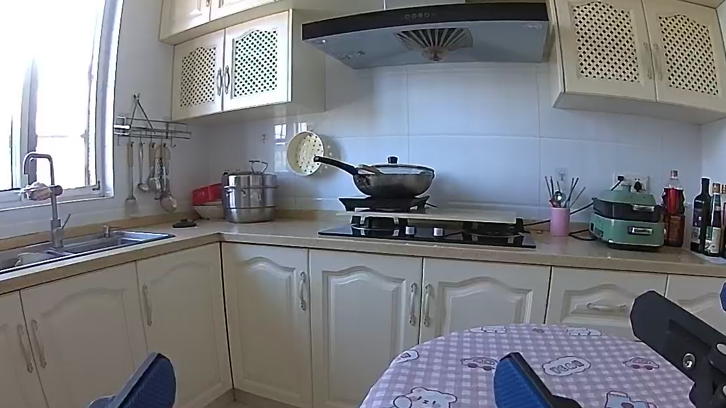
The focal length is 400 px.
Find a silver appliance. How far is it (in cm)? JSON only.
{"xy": [425, 22], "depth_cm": 117.0}
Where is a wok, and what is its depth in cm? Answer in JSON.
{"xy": [393, 179], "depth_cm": 146.0}
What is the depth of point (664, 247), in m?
1.099
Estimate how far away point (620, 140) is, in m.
1.338
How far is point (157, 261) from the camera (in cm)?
126.1
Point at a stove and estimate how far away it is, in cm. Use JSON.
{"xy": [411, 226], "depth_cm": 135.3}
